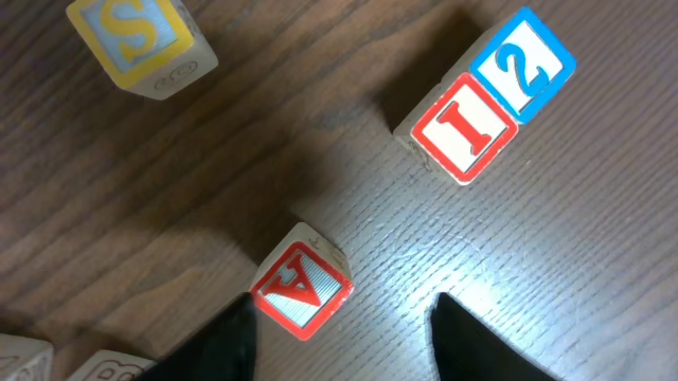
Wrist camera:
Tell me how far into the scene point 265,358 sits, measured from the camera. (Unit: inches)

6.3 inches.

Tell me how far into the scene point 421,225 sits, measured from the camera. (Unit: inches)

6.1 inches.

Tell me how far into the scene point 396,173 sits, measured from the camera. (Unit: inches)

6.0 inches.

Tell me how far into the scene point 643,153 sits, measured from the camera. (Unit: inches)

6.2 inches.

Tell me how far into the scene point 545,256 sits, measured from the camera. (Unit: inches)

6.4 inches.

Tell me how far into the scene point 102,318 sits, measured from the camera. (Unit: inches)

6.0 inches.

